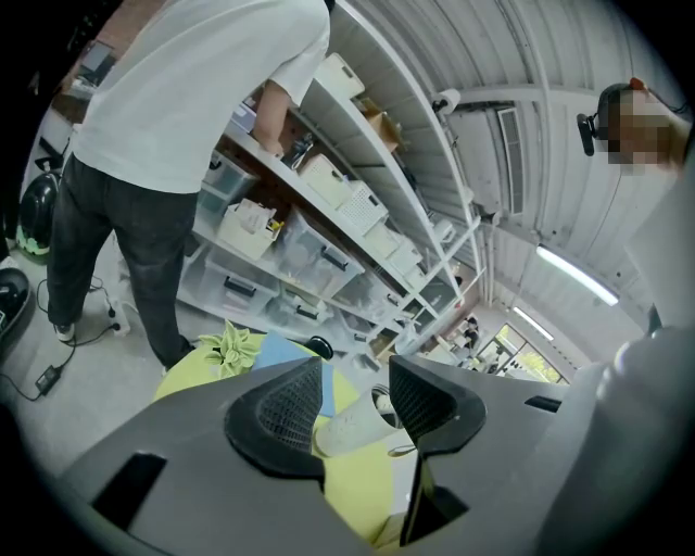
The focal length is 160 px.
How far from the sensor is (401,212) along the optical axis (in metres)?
1.282

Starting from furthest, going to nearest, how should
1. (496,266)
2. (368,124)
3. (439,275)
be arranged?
(496,266) > (439,275) > (368,124)

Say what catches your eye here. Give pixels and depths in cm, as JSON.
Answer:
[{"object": "bottle", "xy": [350, 425], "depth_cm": 20.6}]

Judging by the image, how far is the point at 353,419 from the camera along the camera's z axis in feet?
0.683

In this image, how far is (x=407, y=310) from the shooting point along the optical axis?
2020mm

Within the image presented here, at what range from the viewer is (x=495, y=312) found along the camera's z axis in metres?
4.028

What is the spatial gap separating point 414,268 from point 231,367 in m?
1.294

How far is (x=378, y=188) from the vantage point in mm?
1220

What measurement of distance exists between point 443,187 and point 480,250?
2.131m

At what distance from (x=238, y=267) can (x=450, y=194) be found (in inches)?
64.88

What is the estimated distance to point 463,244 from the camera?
1.724 meters

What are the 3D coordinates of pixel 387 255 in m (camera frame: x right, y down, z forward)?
(0.240, -0.146, 1.152)

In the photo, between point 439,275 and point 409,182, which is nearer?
point 409,182

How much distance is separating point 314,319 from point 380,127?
1.272m

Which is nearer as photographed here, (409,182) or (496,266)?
(409,182)

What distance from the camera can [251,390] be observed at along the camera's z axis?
5.9cm

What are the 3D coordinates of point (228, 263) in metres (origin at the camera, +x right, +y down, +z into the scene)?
(-0.639, -0.066, 0.724)

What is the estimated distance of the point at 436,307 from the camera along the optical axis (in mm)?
2167
